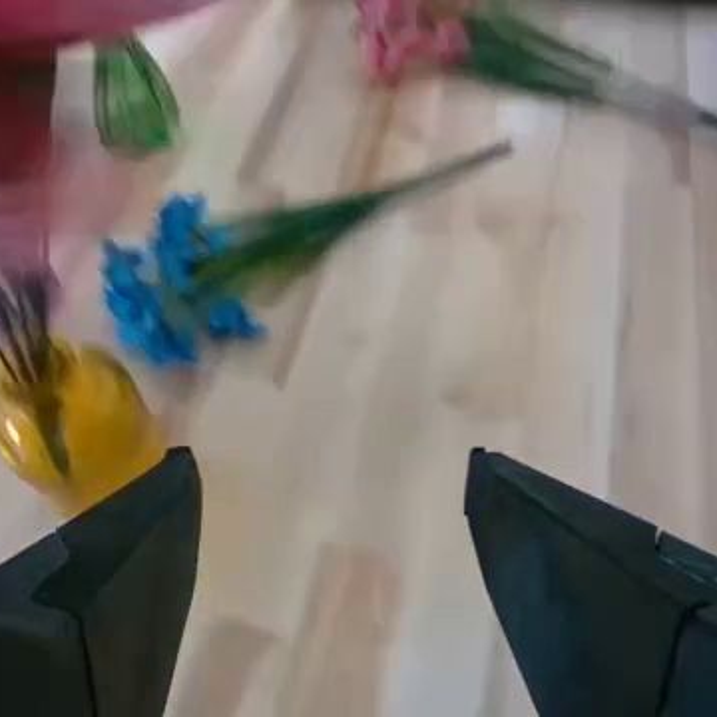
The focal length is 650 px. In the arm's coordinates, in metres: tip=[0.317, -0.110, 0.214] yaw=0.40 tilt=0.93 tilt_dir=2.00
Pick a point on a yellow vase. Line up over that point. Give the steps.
Yellow vase: at (64, 417)
Where the gripper would land: (321, 673)
Error right in the picture: about -0.103 m
Error up in the picture: about 0.083 m
Picture right, in the arm's axes = (cos(yaw), sin(yaw)) = (cos(0.40), sin(0.40)) = (0.921, 0.389)
Picture up, in the arm's axes = (-sin(yaw), cos(yaw)) = (-0.389, 0.921)
Move = error right * picture right + error up * picture up = -0.103 * (0.921, 0.389) + 0.083 * (-0.389, 0.921) = (-0.127, 0.036) m
Goal = tip + move = (0.317, -0.110) + (-0.127, 0.036) = (0.190, -0.074) m
Length of the move = sqrt((-0.127)^2 + 0.036^2) = 0.132 m
Lined up to begin with (within 0.02 m)? 0.132 >= 0.02, so no
